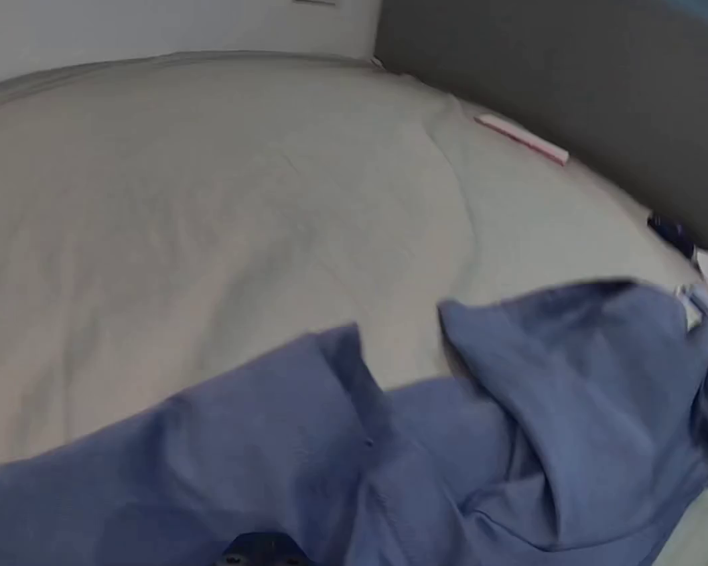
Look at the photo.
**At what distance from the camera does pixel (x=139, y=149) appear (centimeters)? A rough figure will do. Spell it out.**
twenty-nine centimetres

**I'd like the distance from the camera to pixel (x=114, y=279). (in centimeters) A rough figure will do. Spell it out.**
seventeen centimetres

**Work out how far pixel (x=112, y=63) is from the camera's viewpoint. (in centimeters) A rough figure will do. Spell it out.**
sixty-six centimetres

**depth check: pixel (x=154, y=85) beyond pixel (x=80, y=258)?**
yes

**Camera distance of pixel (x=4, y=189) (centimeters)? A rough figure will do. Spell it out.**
twenty-four centimetres

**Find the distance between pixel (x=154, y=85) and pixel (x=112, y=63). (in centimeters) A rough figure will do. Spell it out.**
thirty-nine centimetres

